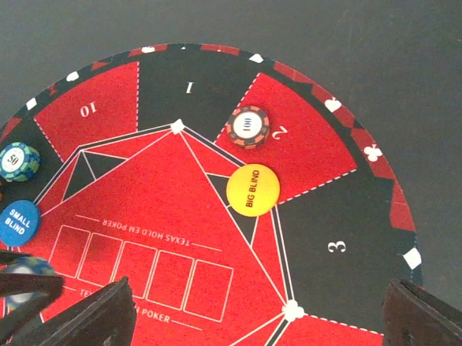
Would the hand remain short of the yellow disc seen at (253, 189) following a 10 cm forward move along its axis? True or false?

True

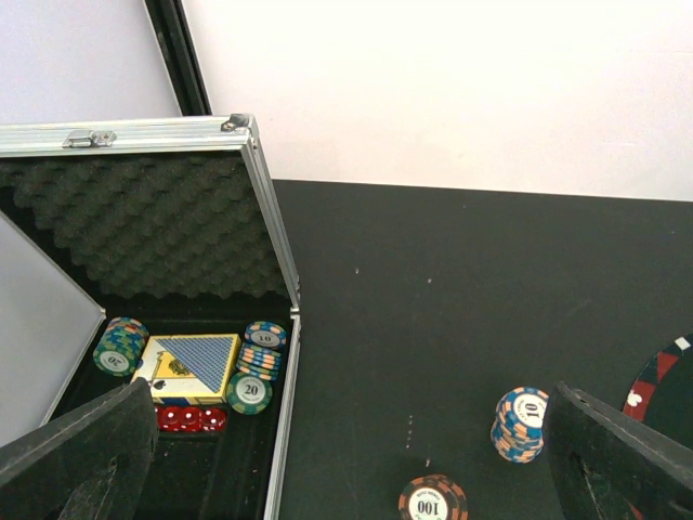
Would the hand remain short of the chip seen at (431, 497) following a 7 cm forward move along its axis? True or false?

True

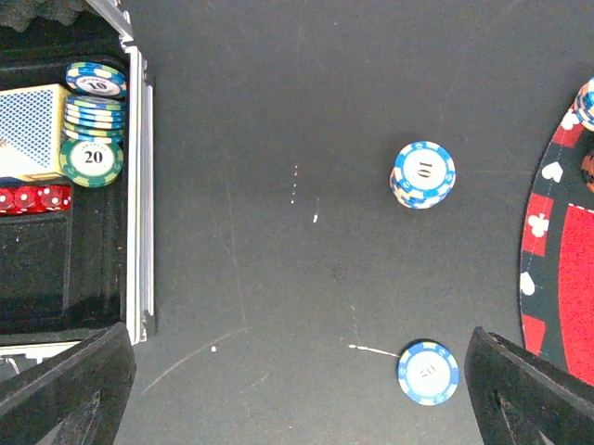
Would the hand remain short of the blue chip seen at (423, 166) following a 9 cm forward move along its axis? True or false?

True

